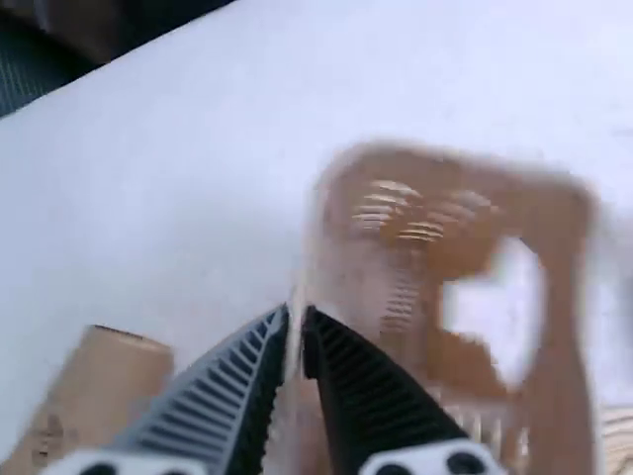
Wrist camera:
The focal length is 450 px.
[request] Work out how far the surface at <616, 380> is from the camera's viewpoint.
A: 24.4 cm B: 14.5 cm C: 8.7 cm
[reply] A
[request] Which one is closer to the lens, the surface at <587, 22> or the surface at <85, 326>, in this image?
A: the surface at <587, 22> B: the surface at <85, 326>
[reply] A
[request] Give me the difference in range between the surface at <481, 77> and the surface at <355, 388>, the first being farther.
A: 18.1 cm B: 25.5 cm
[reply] A
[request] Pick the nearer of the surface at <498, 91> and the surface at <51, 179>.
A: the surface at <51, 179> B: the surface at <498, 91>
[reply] B
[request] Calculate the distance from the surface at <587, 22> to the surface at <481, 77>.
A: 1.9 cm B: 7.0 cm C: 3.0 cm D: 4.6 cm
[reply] B
